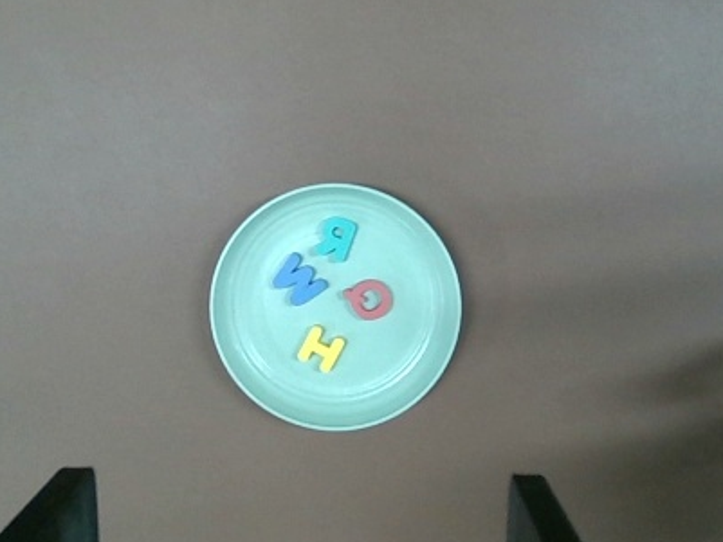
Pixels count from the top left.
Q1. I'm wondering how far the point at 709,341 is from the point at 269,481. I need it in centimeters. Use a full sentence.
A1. The straight-line distance between the point at 269,481 and the point at 709,341 is 39.2 centimetres.

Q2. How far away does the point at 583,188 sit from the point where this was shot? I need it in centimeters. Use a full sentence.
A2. From the lens, the point at 583,188 is about 57.3 centimetres away.

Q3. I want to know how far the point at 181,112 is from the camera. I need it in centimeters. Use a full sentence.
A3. By my estimate, the point at 181,112 is 56.1 centimetres from the camera.

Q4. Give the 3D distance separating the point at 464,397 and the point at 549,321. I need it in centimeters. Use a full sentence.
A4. Going straight from the point at 464,397 to the point at 549,321 covers 9.5 centimetres.

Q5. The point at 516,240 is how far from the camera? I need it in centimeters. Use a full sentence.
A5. Seen from the camera, the point at 516,240 lies at a depth of 57.9 centimetres.

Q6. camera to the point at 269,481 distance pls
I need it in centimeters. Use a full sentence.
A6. The point at 269,481 has a depth from the camera of 60.7 centimetres.

